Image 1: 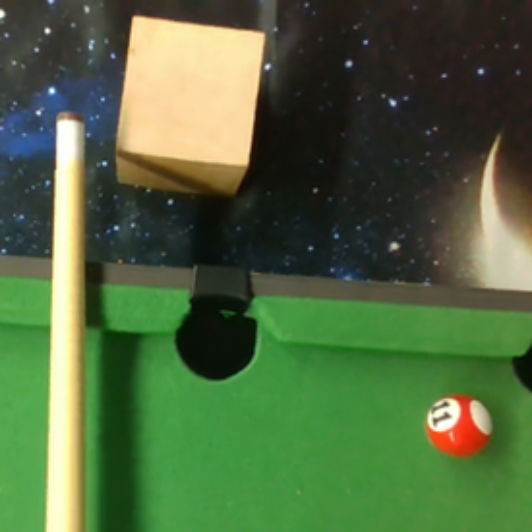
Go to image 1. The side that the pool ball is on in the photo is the right.
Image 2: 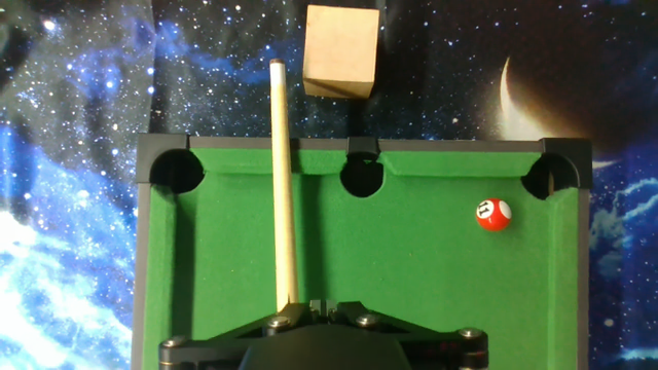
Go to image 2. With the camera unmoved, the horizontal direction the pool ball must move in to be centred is left.
